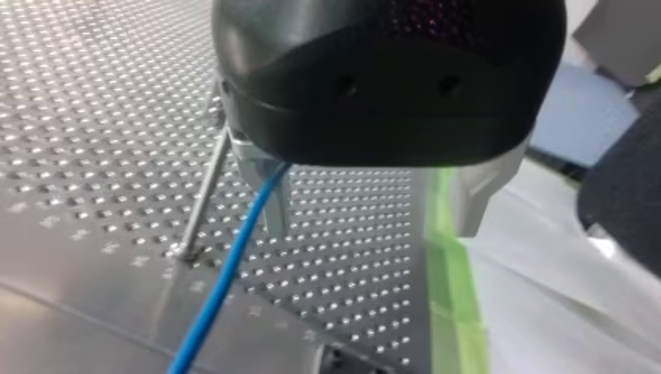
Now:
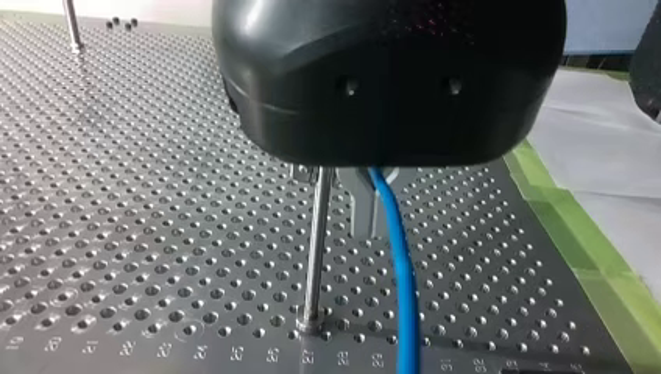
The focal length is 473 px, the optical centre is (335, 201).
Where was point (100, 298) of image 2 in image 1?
[17, 163]
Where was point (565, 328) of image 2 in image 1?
[397, 339]
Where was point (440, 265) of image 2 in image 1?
[322, 256]
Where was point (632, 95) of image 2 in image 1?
[575, 204]
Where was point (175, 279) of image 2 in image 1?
[89, 175]
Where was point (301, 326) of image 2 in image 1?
[175, 251]
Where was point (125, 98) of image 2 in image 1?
[124, 24]
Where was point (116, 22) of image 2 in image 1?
out of view
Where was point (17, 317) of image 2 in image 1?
out of view
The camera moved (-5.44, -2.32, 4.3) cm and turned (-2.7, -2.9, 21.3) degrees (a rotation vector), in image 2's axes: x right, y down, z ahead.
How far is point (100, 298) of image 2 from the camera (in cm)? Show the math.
In image 1: (17, 163)
Lens distortion: small
Corrected for the turn = (17, 163) rotated by (2.7, 2.9, -21.3) degrees = (54, 253)
Parallax in x = 54 - 100 = -46 px
Pixels from centre = 54 - 335 = -281 px
Depth = (focal length * move right - pixels from centre * move ahead) / parallax = (473 * (-5.44) - (-281) * 4.3) / (-46) = (-2573.12 - (-1208.3)) / (-46) = -1364.82 / (-46) = 29.7 cm
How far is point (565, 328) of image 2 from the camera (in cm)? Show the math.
In image 1: (397, 339)
Lens distortion: small
Corrected for the turn = (397, 339) rotated by (2.7, 2.9, -21.3) degrees = (462, 281)
Parallax in x = 462 - 565 = -103 px
Pixels from centre = 462 - 335 = 127 px
Depth = (focal length * move right - pixels from centre * move ahead) / parallax = (473 * (-5.44) - 127 * 4.3) / (-103) = (-2573.12 - 546.1) / (-103) = -3119.22 / (-103) = 30.3 cm
